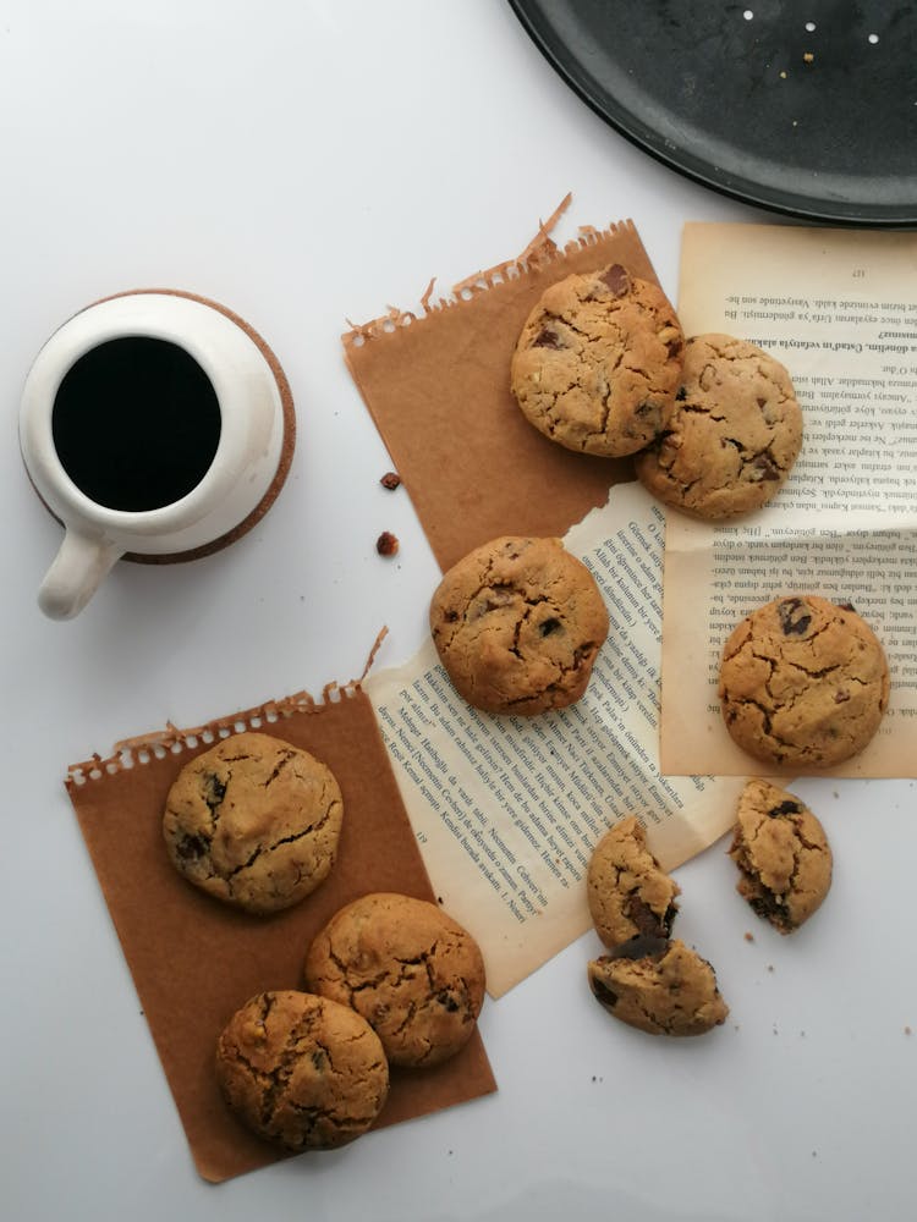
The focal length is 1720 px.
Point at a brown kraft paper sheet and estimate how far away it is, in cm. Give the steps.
Position in the image: (239, 945)
Endpoints: (228, 717), (272, 1161)
Size in the image = √((272 − 228)² + (1161 − 717)²) = 446 px
True size ≈ 16.0 cm
Distance from the camera = focal length × true size ÷ size in the image = 1720 × 16.0 ÷ 446 = 61.7 cm
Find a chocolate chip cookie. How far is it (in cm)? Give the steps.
Position in the image: (598, 362)
Endpoints: (581, 452), (620, 267)
Size in the image = √((620 − 581)² + (452 − 267)²) = 189 px
True size ≈ 6.7 cm
Distance from the camera = focal length × true size ÷ size in the image = 1720 × 6.7 ÷ 189 = 61.0 cm
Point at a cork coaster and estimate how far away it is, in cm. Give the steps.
Position in the image: (283, 452)
Endpoints: (231, 310), (234, 540)
Size in the image = √((234 − 231)² + (540 − 310)²) = 230 px
True size ≈ 8.1 cm
Distance from the camera = focal length × true size ÷ size in the image = 1720 × 8.1 ÷ 230 = 60.6 cm
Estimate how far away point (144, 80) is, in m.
0.615
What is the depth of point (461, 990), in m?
0.602
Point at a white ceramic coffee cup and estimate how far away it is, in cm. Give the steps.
Position in the image: (218, 483)
Endpoints: (54, 617), (223, 312)
Size in the image = √((223 − 54)² + (617 − 312)²) = 349 px
True size ≈ 11.2 cm
Distance from the camera = focal length × true size ÷ size in the image = 1720 × 11.2 ÷ 349 = 55.2 cm
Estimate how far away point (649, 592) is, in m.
0.621
